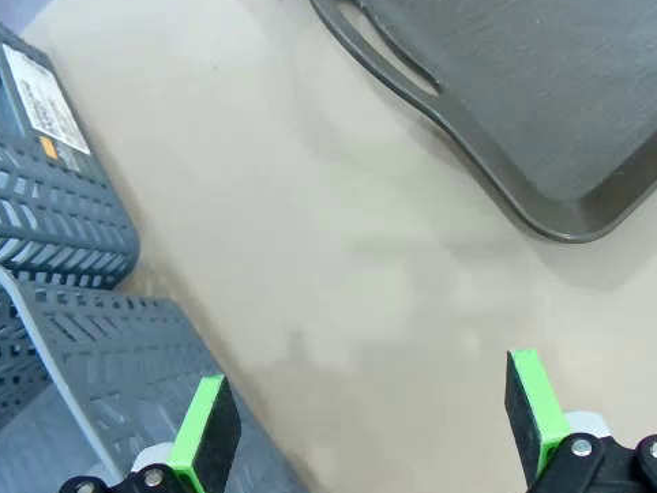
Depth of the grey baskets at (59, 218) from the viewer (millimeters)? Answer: 206
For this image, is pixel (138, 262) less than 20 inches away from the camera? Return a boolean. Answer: true
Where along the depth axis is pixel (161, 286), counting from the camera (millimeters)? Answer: 274
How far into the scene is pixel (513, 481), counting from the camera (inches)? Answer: 8.8
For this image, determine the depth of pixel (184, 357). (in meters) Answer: 0.232
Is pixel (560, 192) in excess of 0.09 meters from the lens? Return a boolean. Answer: true
